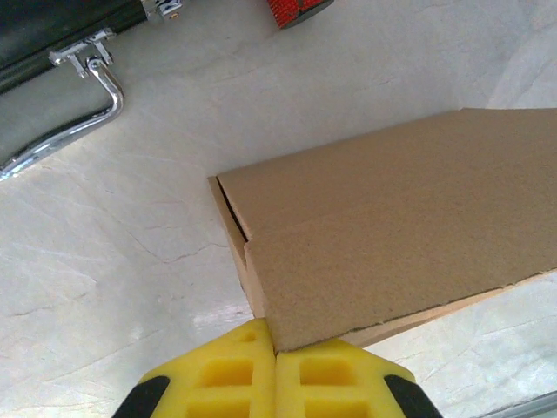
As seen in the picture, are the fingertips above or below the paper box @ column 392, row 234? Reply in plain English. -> The fingertips appear below the paper box @ column 392, row 234 in the picture.
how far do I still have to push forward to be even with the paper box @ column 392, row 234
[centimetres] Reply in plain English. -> The forward offset of the paper box @ column 392, row 234 from the gripper's fingertips along the gripper's axis is 2.5 centimetres.
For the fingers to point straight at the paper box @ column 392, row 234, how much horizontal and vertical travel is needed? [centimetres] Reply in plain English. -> For a straight-on approach to the paper box @ column 392, row 234, shift the end effector 3.7 centimetres to the right and 1.8 centimetres up.
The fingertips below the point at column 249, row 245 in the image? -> Yes.
